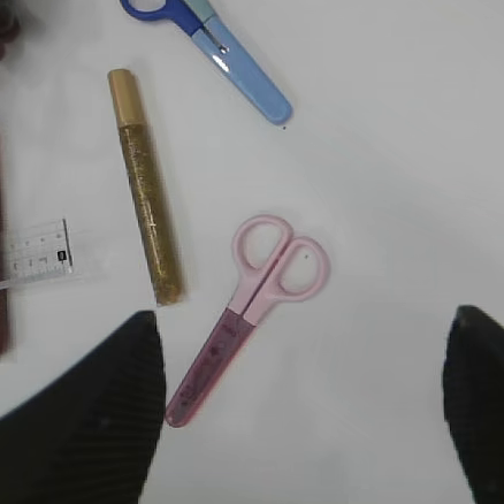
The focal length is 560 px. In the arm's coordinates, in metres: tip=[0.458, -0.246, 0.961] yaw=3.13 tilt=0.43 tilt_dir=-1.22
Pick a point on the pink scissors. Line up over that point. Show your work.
Pink scissors: at (261, 290)
Where the gripper would land: (349, 246)
Error right in the image ≈ -0.046 m
Error up in the image ≈ -0.023 m
Image right, in the arm's axes = (cos(yaw), sin(yaw)) = (cos(3.13), sin(3.13)) = (-1.000, 0.012)
Image up, in the arm's axes = (-sin(yaw), cos(yaw)) = (-0.012, -1.000)
Move = error right × image right + error up × image up = -0.046 × (-1.000, 0.012) + (-0.023) × (-0.012, -1.000) = (0.046, 0.022) m
Target = tip + move = (0.458, -0.246) + (0.046, 0.022) = (0.504, -0.224) m
Distance to move = √(0.046² + 0.022²) = 0.051 m
Already lined up (within 0.02 m)? 0.051 ≥ 0.02, so no
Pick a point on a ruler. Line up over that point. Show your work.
Ruler: at (36, 253)
Where the gripper would land: (349, 246)
Error right in the image ≈ -0.163 m
Error up in the image ≈ -0.003 m
Image right, in the arm's axes = (cos(yaw), sin(yaw)) = (cos(3.13), sin(3.13)) = (-1.000, 0.012)
Image up, in the arm's axes = (-sin(yaw), cos(yaw)) = (-0.012, -1.000)
Move = error right × image right + error up × image up = -0.163 × (-1.000, 0.012) + (-0.003) × (-0.012, -1.000) = (0.163, 0.001) m
Target = tip + move = (0.458, -0.246) + (0.163, 0.001) = (0.621, -0.245) m
Distance to move = √(0.163² + 0.001²) = 0.163 m
Already lined up (within 0.02 m)? 0.163 ≥ 0.02, so no
